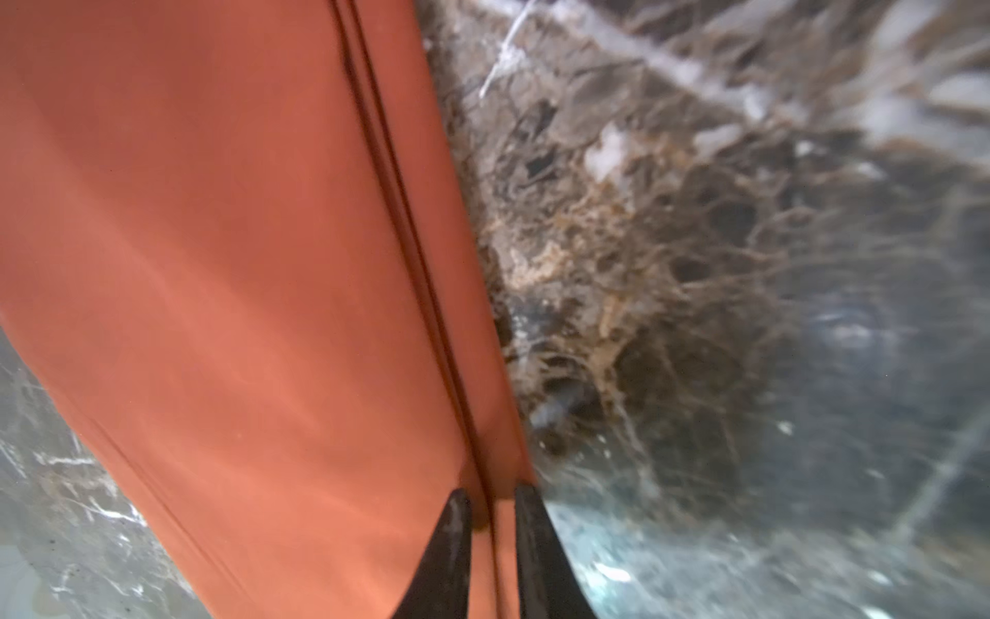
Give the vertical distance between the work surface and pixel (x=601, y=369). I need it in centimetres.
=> 0.0 cm
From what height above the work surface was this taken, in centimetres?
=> 7.6 cm
